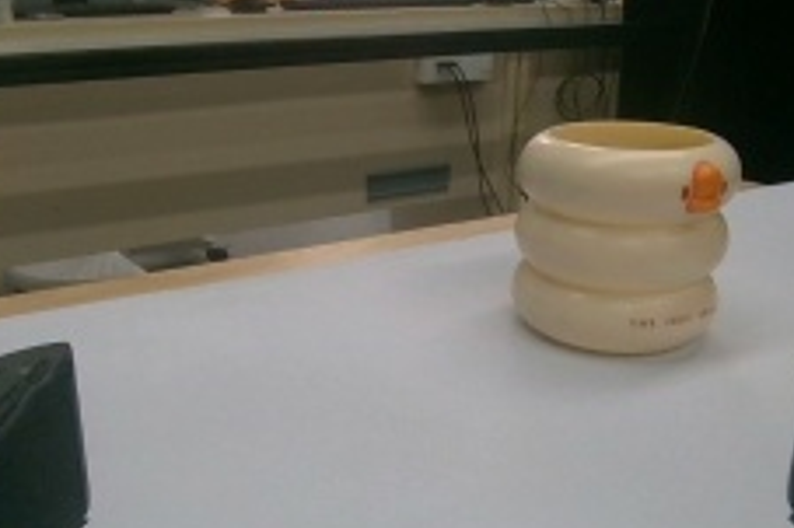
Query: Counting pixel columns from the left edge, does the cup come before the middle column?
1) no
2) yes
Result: 1) no
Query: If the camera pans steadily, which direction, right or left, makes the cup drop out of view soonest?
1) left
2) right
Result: 1) left
